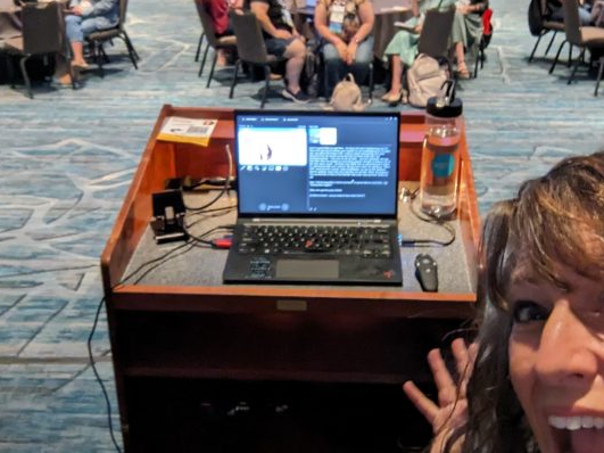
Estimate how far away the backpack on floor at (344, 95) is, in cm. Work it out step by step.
Edge pixels: (349, 74), (349, 111)
Actual span ≈ 29.3 cm
Apparent span = 111 - 74 = 37 px
Focal length ≈ 830 px
Depth = focal length · actual span / apparent span = 830 · 29.3 / 37 = 657.3 cm
